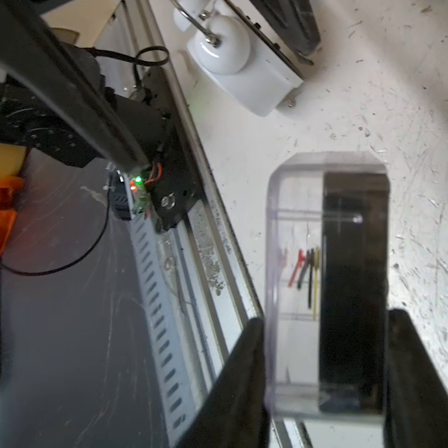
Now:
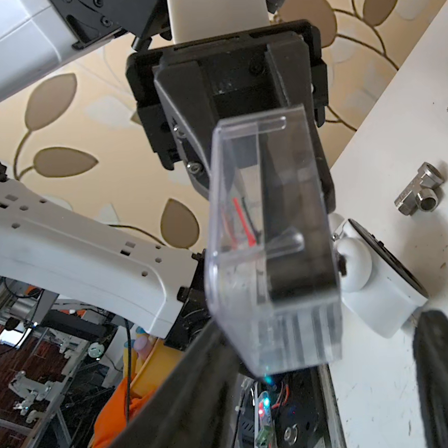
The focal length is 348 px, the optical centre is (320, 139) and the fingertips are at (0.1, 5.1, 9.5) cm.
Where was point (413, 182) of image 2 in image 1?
out of view
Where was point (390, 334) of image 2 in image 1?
[265, 113]
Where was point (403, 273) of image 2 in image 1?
[282, 56]
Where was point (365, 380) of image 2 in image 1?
[239, 153]
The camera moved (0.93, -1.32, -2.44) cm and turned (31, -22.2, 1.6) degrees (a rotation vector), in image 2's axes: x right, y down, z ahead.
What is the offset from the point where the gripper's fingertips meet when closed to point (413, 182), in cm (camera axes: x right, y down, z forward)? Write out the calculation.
Same point in image 1: out of view, so can't triangulate
Depth by eye ≈ 34.8 cm
Right of the camera ≈ 9.3 cm
Down from the camera ≈ 4.0 cm
Offset = (right, down, depth) - fingertips = (9.3, 4.0, 34.8) - (0.1, 5.1, 9.5) = (9.2, -1.1, 25.3) cm
Between the fingers? no
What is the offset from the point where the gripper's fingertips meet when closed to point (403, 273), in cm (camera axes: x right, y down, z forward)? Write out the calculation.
Same point in image 1: (282, 56)
Lens distortion: small, but non-square pixels can throw off triangulation
Depth by eye ≈ 26.5 cm
Right of the camera ≈ 6.3 cm
Down from the camera ≈ 9.5 cm
Offset = (right, down, depth) - fingertips = (6.3, 9.5, 26.5) - (0.1, 5.1, 9.5) = (6.2, 4.4, 17.0) cm
Between the fingers? no
